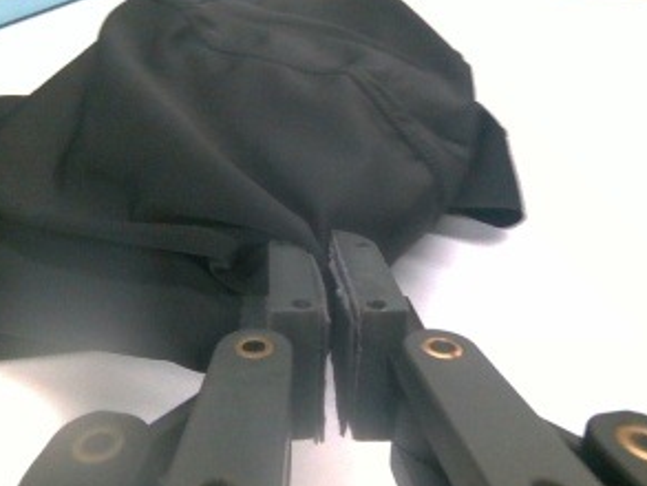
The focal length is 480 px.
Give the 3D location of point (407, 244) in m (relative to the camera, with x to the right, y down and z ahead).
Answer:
(0.028, 0.000, 0.166)

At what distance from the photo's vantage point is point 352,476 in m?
0.133

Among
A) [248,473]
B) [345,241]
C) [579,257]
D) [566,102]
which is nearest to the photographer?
[248,473]

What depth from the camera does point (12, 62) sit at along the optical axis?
28.6cm

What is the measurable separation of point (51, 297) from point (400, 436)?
0.126m

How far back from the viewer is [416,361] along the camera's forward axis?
2.70 inches

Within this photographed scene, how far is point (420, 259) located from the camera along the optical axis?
0.608 feet

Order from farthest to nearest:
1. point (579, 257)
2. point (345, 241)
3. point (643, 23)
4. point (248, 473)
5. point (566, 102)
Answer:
point (643, 23), point (566, 102), point (579, 257), point (345, 241), point (248, 473)

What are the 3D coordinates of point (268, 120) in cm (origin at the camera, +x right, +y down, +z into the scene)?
(-1.9, -4.1, 16.0)

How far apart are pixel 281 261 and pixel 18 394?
0.112m

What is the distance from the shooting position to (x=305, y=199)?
0.136m

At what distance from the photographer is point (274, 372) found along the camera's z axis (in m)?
0.065

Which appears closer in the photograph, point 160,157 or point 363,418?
point 363,418

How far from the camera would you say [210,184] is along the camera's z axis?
13.1 centimetres

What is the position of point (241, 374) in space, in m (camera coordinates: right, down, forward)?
(-0.011, 0.018, 0.064)

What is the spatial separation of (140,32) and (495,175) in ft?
0.478

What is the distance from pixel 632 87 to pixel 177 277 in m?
0.257

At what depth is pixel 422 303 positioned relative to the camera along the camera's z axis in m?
0.172

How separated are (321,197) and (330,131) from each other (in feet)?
0.104

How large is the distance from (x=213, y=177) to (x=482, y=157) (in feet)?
0.350

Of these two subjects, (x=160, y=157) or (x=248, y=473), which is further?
(x=160, y=157)

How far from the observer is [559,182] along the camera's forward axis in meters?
0.216
